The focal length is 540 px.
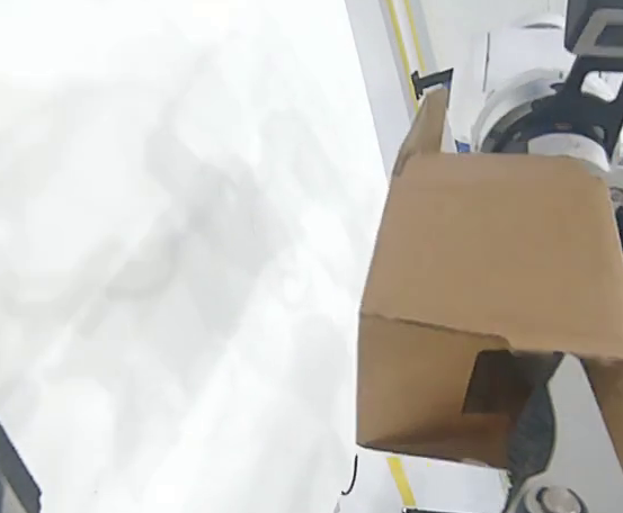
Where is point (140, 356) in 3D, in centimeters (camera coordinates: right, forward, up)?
(-10.1, 30.8, -5.8)

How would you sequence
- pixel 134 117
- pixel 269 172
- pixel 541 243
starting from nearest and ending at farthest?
pixel 541 243 < pixel 134 117 < pixel 269 172

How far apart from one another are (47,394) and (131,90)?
7.42 inches

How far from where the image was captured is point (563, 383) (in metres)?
0.115

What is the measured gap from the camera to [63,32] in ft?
0.956

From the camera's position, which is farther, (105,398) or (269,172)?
(269,172)

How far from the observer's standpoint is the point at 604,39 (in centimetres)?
22.3

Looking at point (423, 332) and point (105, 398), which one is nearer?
point (423, 332)

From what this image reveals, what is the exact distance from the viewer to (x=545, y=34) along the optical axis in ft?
1.219

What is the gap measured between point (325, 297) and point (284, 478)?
0.608 feet

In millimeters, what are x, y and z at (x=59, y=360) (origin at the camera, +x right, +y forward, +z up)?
(-126, 256, -51)

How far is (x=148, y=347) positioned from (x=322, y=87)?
14.72 inches

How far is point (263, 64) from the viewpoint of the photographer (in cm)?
48.5

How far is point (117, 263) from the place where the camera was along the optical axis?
0.994 feet

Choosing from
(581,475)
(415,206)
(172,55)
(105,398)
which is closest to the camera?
(581,475)

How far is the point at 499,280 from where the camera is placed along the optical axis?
0.173 metres

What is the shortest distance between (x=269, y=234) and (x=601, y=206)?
0.967 ft

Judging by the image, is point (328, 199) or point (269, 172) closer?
point (269, 172)

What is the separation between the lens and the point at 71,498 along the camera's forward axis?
24.8 centimetres

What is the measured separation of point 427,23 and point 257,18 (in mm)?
2727

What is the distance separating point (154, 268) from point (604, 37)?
25.1 centimetres

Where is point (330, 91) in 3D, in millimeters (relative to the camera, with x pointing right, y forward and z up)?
(20, 609, 175)

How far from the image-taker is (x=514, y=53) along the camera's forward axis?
36.0 cm
